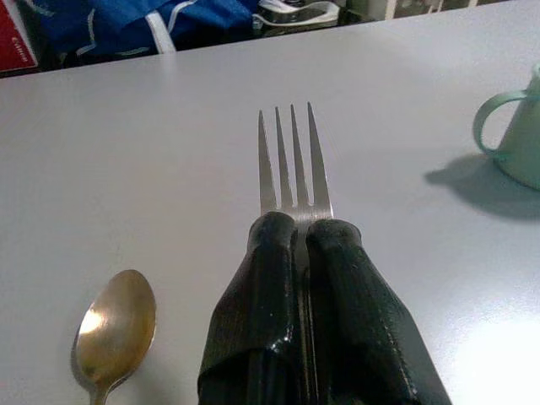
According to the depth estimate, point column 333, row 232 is 8.5 centimeters from the camera.
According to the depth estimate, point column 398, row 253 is 22.7 centimeters from the camera.
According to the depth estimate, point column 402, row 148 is 31.8 centimeters from the camera.
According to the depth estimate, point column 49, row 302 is 20.7 centimeters from the camera.
